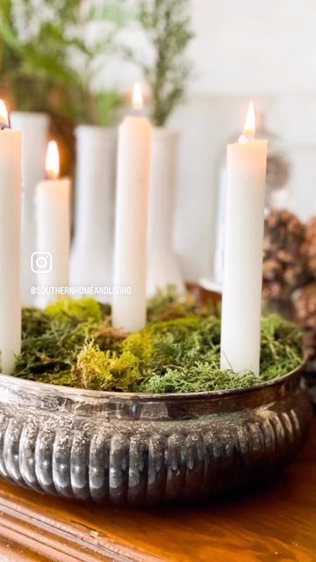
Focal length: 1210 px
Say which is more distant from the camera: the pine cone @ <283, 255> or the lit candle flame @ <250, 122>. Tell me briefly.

The pine cone.

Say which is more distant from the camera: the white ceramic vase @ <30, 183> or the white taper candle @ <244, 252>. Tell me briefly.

The white ceramic vase.

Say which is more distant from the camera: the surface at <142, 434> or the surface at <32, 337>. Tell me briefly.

The surface at <32, 337>.

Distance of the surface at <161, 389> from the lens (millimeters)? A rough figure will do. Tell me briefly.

About 657 mm.

